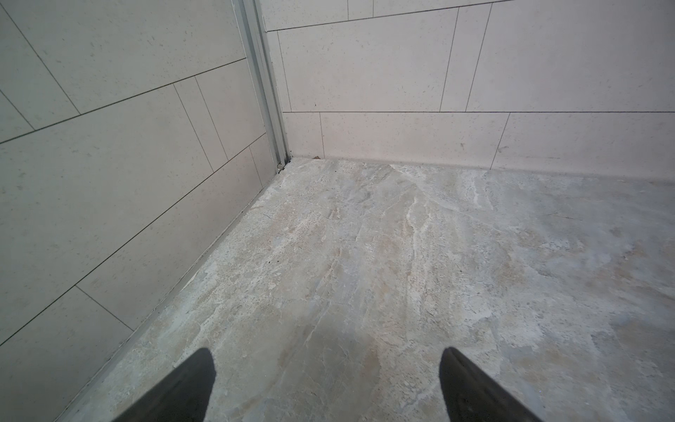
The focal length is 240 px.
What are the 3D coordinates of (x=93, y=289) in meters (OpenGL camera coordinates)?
(-0.249, -0.064, -0.251)

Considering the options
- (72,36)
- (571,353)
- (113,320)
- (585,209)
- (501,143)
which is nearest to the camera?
(571,353)

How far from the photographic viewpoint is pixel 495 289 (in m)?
0.230

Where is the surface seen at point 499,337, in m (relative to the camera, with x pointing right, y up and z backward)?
(0.149, -0.089, -0.199)

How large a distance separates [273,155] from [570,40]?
18.63 inches

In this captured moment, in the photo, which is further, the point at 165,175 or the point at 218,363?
the point at 165,175

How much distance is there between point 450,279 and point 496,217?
0.122 meters

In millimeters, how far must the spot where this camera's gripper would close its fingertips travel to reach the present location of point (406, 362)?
133

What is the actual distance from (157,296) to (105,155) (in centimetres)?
17.1

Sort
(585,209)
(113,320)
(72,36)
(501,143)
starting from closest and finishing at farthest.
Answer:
1. (72,36)
2. (113,320)
3. (585,209)
4. (501,143)

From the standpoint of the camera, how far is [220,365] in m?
0.210

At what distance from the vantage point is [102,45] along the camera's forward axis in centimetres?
23.9

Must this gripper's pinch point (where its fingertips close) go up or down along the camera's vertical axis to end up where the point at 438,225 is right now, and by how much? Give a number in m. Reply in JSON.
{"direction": "up", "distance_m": 0.049}

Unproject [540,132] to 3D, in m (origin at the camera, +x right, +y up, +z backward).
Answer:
(0.320, 0.129, -0.349)

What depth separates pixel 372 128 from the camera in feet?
1.405

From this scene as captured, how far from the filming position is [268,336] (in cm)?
22.5

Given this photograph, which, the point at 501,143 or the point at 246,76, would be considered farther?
the point at 246,76

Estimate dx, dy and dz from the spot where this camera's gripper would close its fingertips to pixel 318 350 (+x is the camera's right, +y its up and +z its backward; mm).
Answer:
(-5, -53, -116)

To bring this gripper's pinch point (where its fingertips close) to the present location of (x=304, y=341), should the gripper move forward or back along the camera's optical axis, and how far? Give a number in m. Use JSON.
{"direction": "forward", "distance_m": 0.123}

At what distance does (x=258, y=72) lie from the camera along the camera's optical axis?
0.425 metres

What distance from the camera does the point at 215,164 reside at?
15.01 inches

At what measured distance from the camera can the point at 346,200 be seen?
36.2 centimetres

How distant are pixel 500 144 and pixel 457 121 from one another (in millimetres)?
78

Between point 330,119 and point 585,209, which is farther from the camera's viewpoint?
point 330,119

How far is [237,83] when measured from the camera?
1.311 feet

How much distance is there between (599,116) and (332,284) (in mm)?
418

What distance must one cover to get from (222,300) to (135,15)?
310 mm
